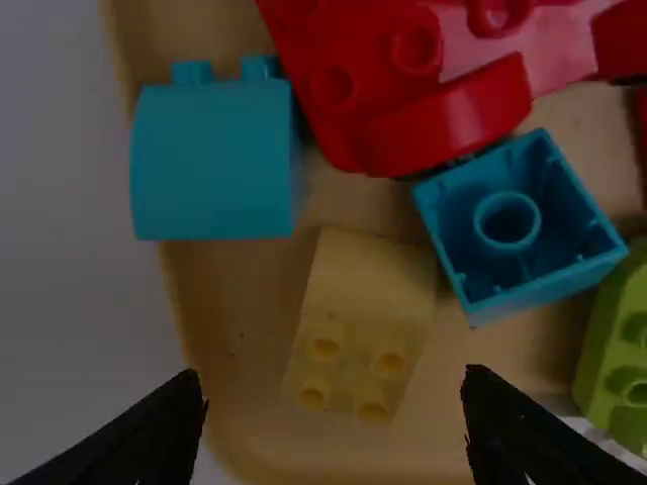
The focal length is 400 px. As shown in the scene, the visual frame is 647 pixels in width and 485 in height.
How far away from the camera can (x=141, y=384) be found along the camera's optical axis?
144 mm

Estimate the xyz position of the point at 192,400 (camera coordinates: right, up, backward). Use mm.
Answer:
(-31, -35, -88)

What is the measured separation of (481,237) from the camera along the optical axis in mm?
85

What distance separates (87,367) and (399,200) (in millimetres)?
127

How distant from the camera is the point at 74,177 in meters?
0.115

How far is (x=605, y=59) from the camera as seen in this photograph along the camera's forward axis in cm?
7.1

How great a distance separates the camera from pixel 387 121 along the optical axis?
7.4cm

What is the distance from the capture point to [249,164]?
78mm

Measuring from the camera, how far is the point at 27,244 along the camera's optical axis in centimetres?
12.5

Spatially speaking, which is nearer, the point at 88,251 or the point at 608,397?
the point at 608,397

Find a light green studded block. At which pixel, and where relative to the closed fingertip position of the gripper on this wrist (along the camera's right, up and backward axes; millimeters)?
[617,354], offset (70, 8, -2)

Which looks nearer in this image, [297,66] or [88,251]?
[297,66]

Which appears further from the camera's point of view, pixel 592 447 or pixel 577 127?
pixel 577 127

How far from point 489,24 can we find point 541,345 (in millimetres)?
92

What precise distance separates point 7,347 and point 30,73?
0.099 m

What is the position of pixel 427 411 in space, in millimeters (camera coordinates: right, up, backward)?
(32, -56, -133)

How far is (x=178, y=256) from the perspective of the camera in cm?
11.4
